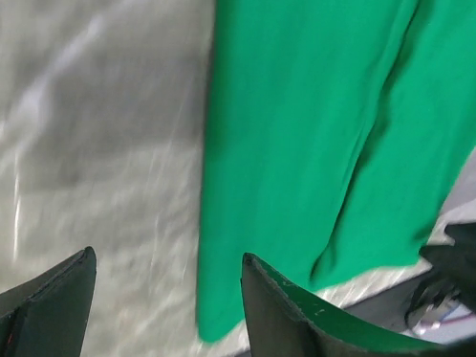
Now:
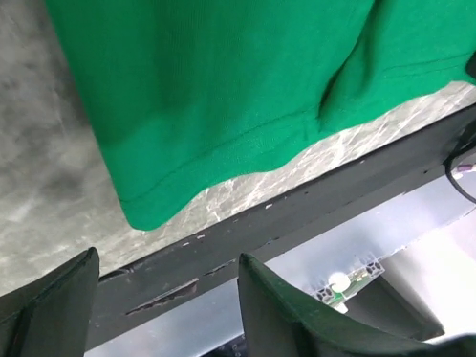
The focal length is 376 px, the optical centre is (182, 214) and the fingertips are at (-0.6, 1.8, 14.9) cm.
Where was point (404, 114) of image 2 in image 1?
[365, 280]
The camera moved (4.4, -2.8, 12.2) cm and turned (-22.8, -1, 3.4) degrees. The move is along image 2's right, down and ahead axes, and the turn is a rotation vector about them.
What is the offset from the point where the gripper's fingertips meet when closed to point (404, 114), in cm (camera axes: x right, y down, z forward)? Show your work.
In image 1: (365, 280)
Lens distortion: small
Without the rotation = (365, 280) rotated by (22.8, 1, -3.4) degrees = (375, 117)
Parallax in x = 375 - 404 = -29 px
Pixels from centre = 375 - 182 = 193 px
Depth = (focal length · move right - pixels from centre · move ahead) / parallax = (376 · 4.4 - 193 · 12.2) / (-29) = (1654.4 - 2354.6) / (-29) = -700.2 / (-29) = 24.1 cm
Right of the camera ≈ 14.5 cm
Down from the camera ≈ -6.5 cm
From the fingertips = (right, down, depth) - fingertips = (14.5, -6.5, 24.1) - (-0.6, 1.8, 14.9) = (15.1, -8.3, 9.2) cm
Would closing now pinch that exact spot? no
